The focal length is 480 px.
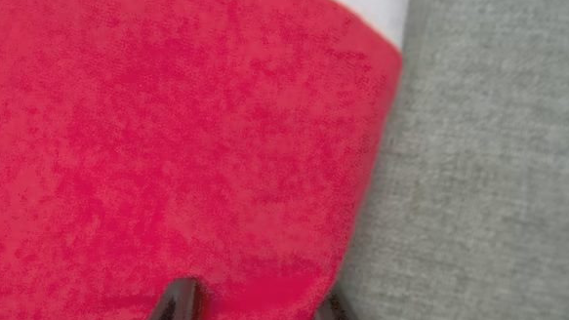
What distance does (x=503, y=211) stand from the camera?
0.309 ft

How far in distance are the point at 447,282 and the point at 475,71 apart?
44mm

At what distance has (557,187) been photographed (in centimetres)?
9.2

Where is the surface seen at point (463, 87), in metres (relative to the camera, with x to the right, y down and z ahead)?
(0.037, -0.015, 0.106)

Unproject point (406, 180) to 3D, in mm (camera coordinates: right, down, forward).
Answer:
(24, 4, 102)

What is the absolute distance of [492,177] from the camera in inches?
3.83

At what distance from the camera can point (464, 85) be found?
0.106 metres

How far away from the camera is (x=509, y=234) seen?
9.2 centimetres

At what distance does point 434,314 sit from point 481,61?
0.053 metres

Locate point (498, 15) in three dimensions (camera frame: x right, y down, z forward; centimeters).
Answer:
(4.4, -3.0, 10.8)

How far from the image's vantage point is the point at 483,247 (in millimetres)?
93

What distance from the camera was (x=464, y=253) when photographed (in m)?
0.093

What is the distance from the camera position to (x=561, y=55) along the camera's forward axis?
10.2 cm

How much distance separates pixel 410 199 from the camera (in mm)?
100
